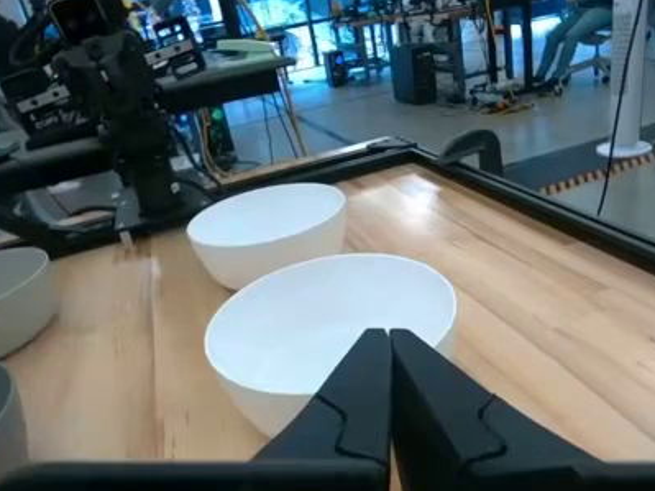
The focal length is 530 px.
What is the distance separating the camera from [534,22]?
450.8 centimetres

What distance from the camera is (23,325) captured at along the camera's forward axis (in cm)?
48.5

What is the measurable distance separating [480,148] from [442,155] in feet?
0.17

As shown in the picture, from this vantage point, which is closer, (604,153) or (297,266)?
(297,266)

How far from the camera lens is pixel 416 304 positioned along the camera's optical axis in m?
0.36

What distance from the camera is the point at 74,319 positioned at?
20.86 inches

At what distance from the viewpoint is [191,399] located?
1.243 ft

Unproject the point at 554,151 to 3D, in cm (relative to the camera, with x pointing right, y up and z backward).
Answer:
(150.0, 61.8, -348.4)

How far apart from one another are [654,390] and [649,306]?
0.320ft

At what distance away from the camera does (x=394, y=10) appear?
4.51 metres

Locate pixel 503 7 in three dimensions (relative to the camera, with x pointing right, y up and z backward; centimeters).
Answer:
(143.4, 193.7, -432.2)

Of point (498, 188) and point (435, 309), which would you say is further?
point (498, 188)

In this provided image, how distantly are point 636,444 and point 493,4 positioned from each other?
15.315 feet

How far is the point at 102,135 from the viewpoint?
0.67m

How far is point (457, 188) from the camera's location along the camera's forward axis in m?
0.68

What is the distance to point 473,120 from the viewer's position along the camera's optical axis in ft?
14.37

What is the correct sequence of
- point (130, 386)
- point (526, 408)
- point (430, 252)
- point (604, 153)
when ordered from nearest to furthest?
point (526, 408)
point (130, 386)
point (430, 252)
point (604, 153)

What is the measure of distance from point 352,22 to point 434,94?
948 mm

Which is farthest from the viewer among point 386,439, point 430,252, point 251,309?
point 430,252

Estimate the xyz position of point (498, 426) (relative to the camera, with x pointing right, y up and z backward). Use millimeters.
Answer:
(21, -23, -66)

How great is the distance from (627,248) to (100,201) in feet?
3.26

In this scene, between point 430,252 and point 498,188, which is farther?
point 498,188

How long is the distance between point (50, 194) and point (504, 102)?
422.3 cm
